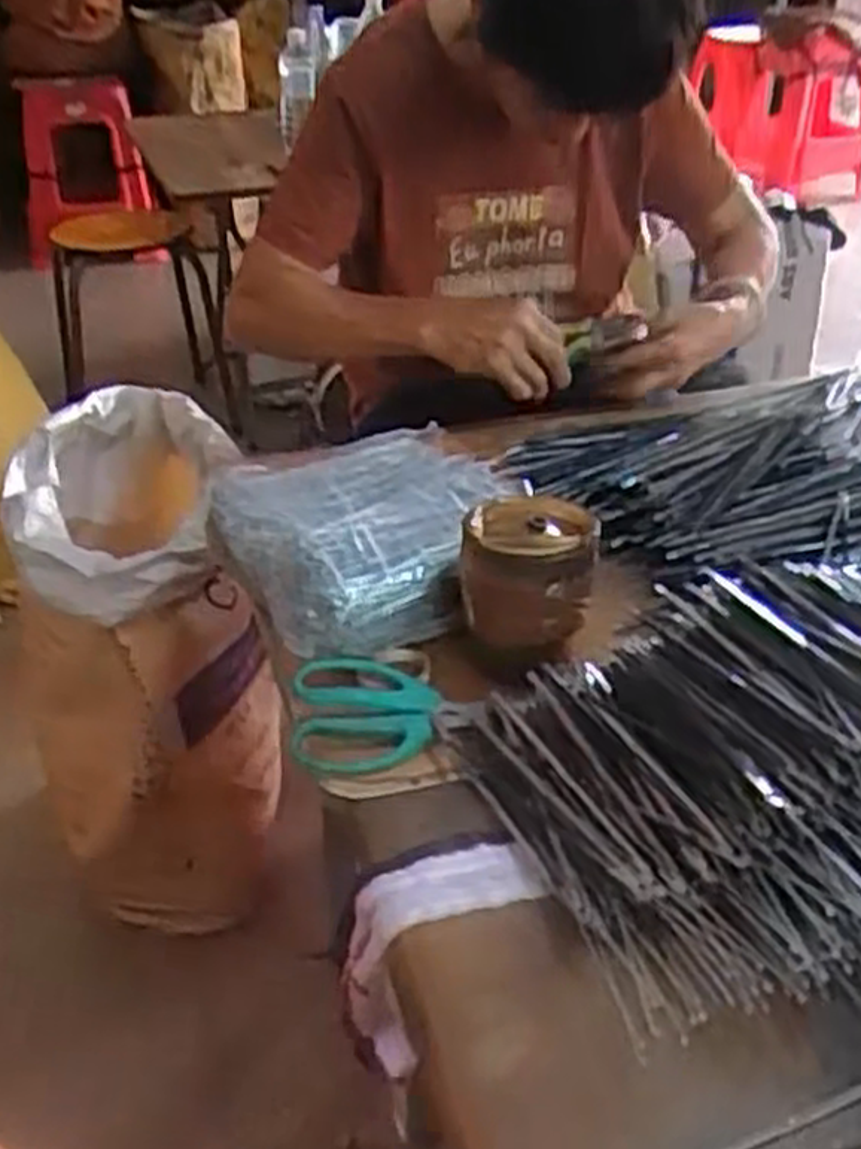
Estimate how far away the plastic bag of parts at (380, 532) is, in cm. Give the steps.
Edge pixels: (209, 492), (514, 492)
True span ~ 22.6 cm
Span in the image = 514 - 209 = 305 px
Focal length ~ 1150 px
Distance = focal length * true span / span in the image = 1150 * 22.6 / 305 = 85.2 cm
